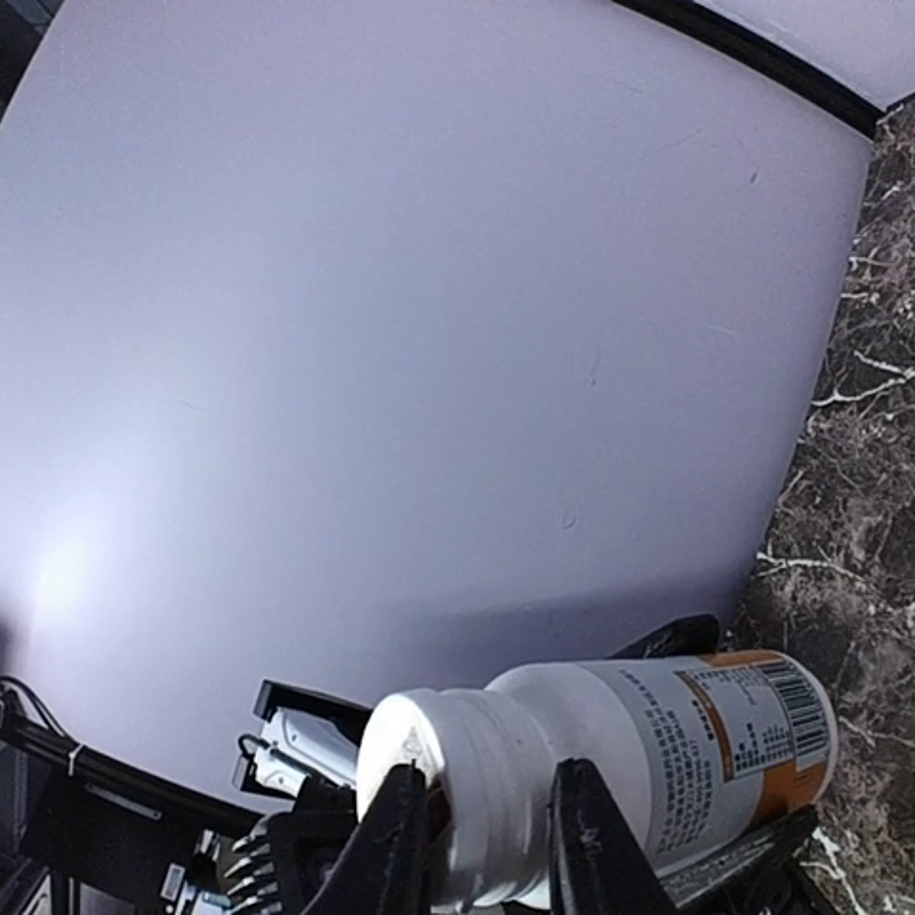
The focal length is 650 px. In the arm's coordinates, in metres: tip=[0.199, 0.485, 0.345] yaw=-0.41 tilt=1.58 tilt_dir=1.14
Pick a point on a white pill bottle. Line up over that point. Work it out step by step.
White pill bottle: at (711, 744)
Where the gripper would land: (661, 822)
Error right in the picture ≈ 0.009 m
Error up in the picture ≈ 0.014 m
Picture right, in the arm's axes = (cos(yaw), sin(yaw)) = (cos(-0.41), sin(-0.41)) = (0.917, -0.399)
Picture up, in the arm's axes = (-sin(yaw), cos(yaw)) = (0.399, 0.917)
Move = error right × picture right + error up × picture up = 0.009 × (0.917, -0.399) + 0.014 × (0.399, 0.917) = (0.014, 0.009) m
Target = tip + move = (0.199, 0.485) + (0.014, 0.009) = (0.213, 0.494) m
Length of the move = √(0.014² + 0.009²) = 0.017 m
Lined up before moving (within 0.02 m)? 0.017 < 0.02, so yes
